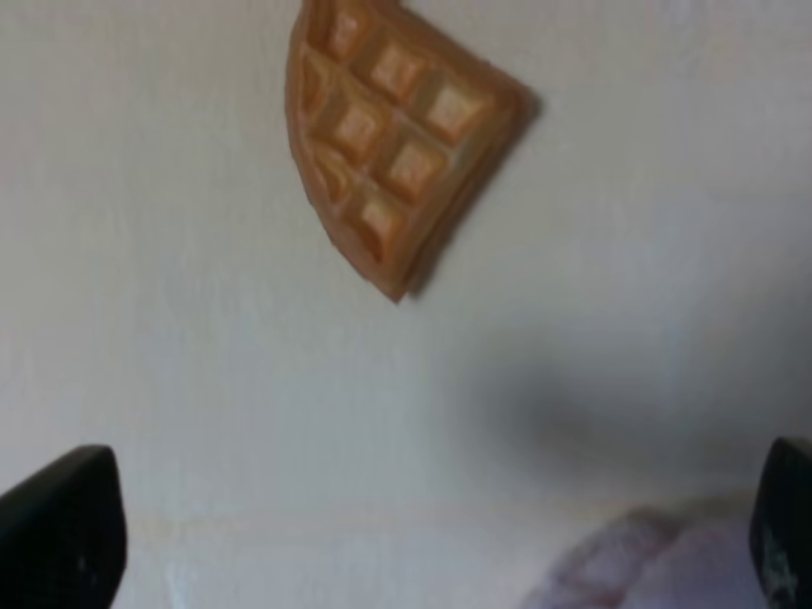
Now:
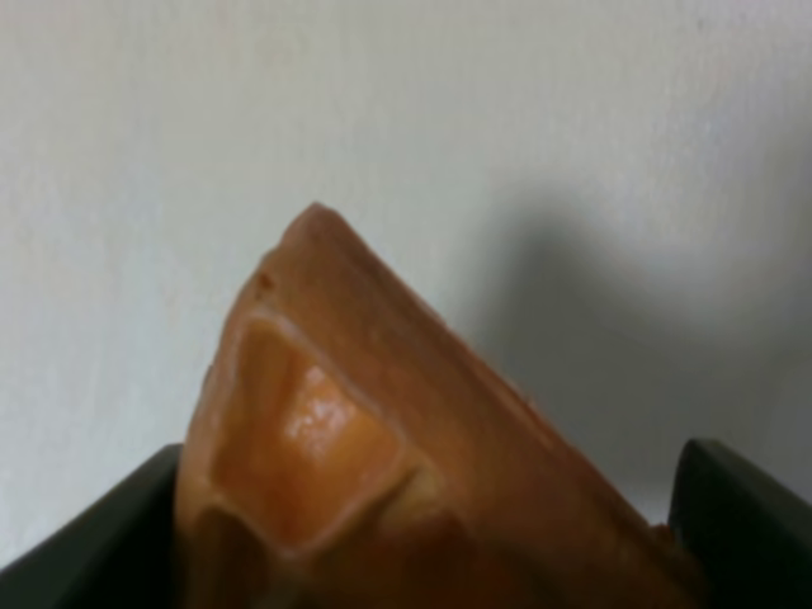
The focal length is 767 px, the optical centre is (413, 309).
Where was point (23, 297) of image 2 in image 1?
[75, 229]
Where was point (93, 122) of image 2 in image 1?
[112, 87]
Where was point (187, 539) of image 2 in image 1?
on the gripper
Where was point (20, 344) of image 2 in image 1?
[76, 267]
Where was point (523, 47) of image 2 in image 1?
out of view
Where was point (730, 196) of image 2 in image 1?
[574, 54]
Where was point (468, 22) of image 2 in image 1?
out of view
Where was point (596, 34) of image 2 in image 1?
out of view
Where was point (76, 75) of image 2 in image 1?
[97, 55]
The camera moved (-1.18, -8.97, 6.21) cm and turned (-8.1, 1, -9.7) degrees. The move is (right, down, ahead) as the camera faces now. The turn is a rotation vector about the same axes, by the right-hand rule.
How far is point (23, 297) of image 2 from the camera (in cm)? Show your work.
In image 1: (75, 229)
Lens distortion: small
Corrected for the turn = (75, 229) rotated by (8.1, -1, 9.7) degrees = (77, 56)
Disparity in y = 56 - 297 = -241 px
Pixels from centre = 56 - 309 = -253 px
Depth = (focal length × move down - pixels from centre × move ahead) / disparity = (767 × (-8.97) - (-253) × 6.21) / (-241) = (-6879.99 - (-1571.13)) / (-241) = -5308.86 / (-241) = 22.0 cm
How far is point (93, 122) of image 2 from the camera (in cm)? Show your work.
In image 1: (112, 87)
Lens distortion: small
Corrected for the turn = (112, 87) rotated by (8.1, -1, 9.7) degrees = (132, -91)
Disparity in y = -91 - 122 = -213 px
Pixels from centre = -91 - 309 = -400 px
Depth = (focal length × move down - pixels from centre × move ahead) / disparity = (767 × (-8.97) - (-400) × 6.21) / (-213) = (-6879.99 - (-2484)) / (-213) = -4395.99 / (-213) = 20.6 cm
